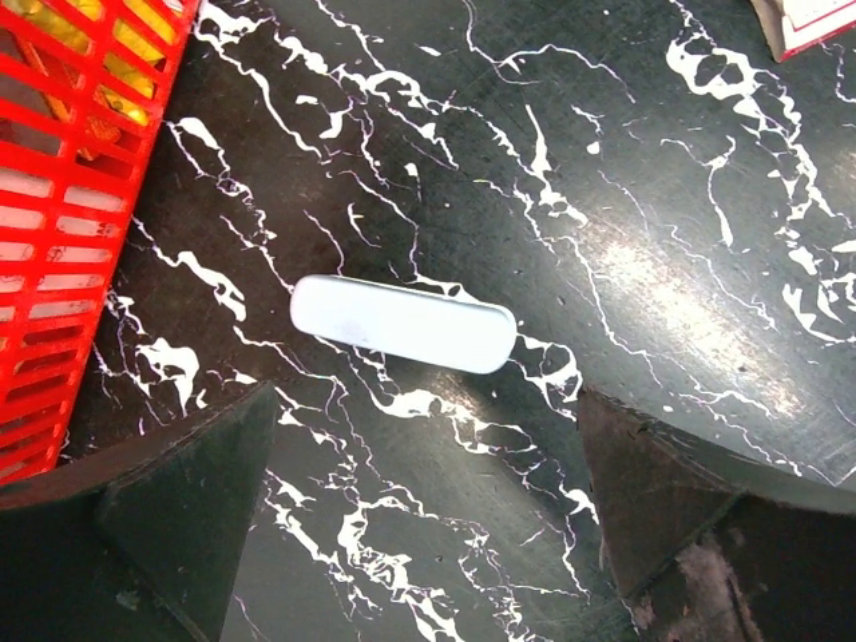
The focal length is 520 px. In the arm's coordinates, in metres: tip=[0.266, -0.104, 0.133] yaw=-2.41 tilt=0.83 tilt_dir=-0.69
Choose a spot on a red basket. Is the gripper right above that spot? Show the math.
Red basket: pixel (87, 66)
Spot straight below the gripper: (453, 363)
Error right in the image ≈ -0.153 m
Error up in the image ≈ 0.123 m
Image right, in the arm's axes = (cos(yaw), sin(yaw)) = (cos(-2.41), sin(-2.41)) = (-0.744, -0.668)
Image up, in the arm's axes = (-sin(yaw), cos(yaw)) = (0.668, -0.744)
Move = error right * image right + error up * image up = -0.153 * (-0.744, -0.668) + 0.123 * (0.668, -0.744) = (0.196, 0.011) m
New position = tip + move = (0.266, -0.104) + (0.196, 0.011) = (0.462, -0.093) m
Distance to move = sqrt(0.196^2 + 0.011^2) = 0.196 m
Lined up (within 0.02 m)? 0.196 >= 0.02, so no
